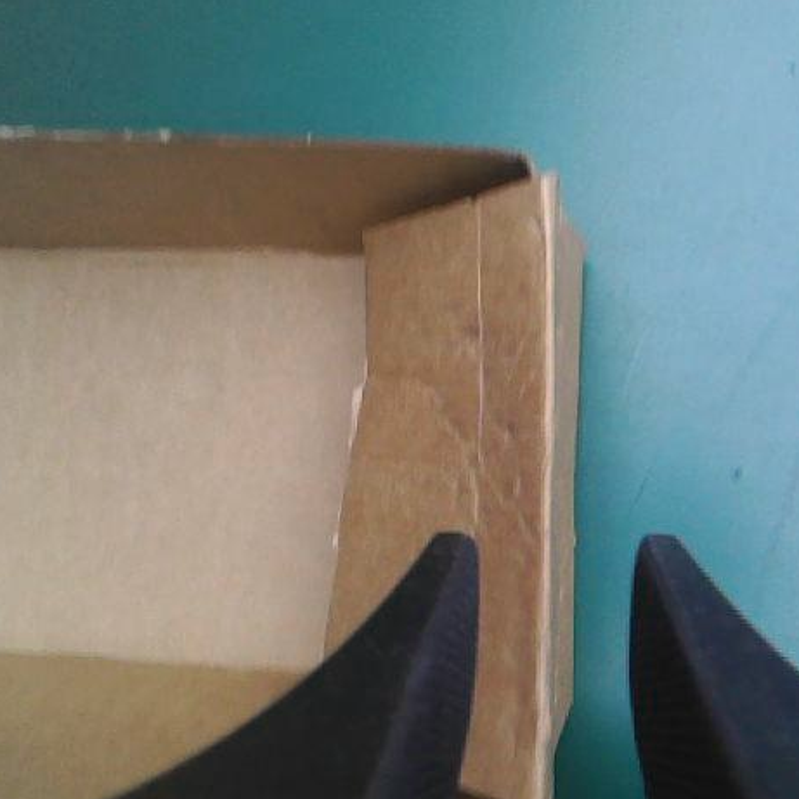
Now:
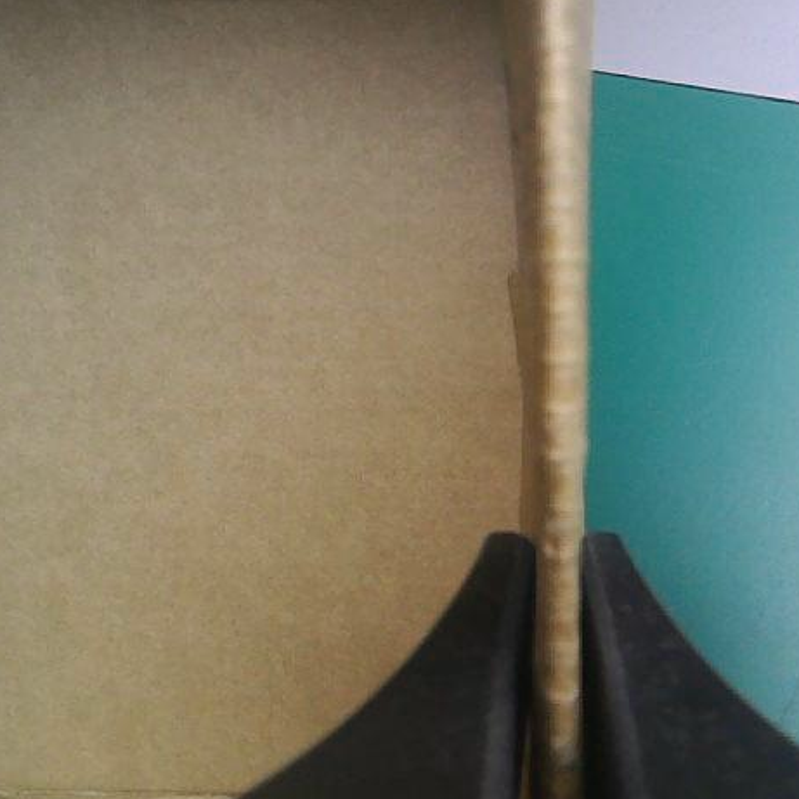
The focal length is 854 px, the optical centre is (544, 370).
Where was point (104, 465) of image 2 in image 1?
out of view
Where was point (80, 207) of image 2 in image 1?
out of view
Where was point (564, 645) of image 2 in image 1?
moved
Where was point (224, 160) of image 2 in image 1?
out of view
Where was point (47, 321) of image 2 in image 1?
out of view
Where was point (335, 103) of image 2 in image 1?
out of view
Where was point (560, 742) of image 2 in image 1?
moved
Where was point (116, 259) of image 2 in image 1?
out of view
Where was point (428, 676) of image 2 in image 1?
on the gripper
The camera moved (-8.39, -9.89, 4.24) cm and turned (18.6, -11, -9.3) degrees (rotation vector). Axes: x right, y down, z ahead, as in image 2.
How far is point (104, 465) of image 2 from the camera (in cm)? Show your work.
In image 1: out of view, so can't triangulate
Estimated depth: about 20.2 cm
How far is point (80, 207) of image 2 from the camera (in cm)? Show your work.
In image 1: out of view, so can't triangulate
Estimated depth: about 19.6 cm
